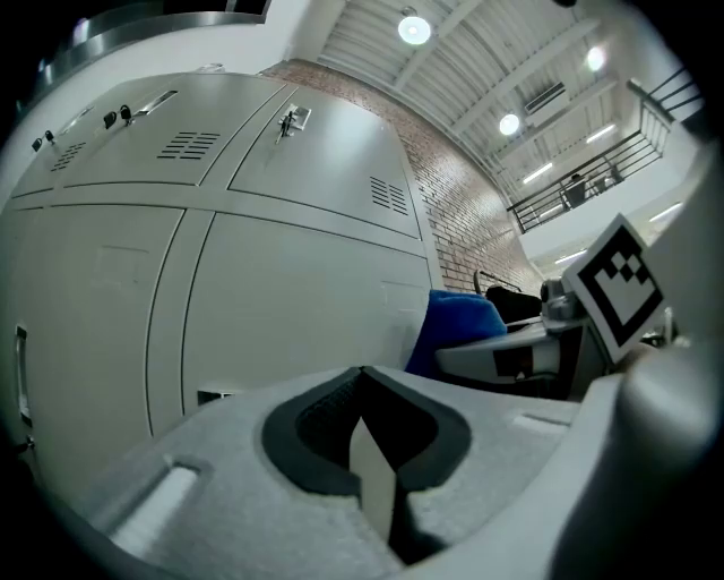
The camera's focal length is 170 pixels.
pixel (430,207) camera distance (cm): 117.7
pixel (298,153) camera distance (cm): 18.8
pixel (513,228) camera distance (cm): 314.5
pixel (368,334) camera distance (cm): 16.1
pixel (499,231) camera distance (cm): 217.6
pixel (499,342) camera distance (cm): 9.9
